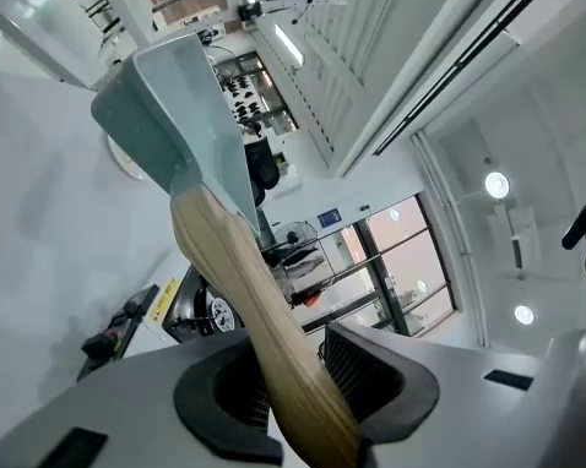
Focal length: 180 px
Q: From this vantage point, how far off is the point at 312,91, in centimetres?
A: Roughly 340.4 centimetres.
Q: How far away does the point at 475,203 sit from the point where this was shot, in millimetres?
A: Roughly 3341 millimetres.
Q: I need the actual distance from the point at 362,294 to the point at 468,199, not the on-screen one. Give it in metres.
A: Roughly 3.653 metres.
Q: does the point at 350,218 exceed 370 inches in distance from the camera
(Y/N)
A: N.
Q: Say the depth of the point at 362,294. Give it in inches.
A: Roughly 159.4 inches.
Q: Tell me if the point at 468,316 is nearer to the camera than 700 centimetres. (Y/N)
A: Y.
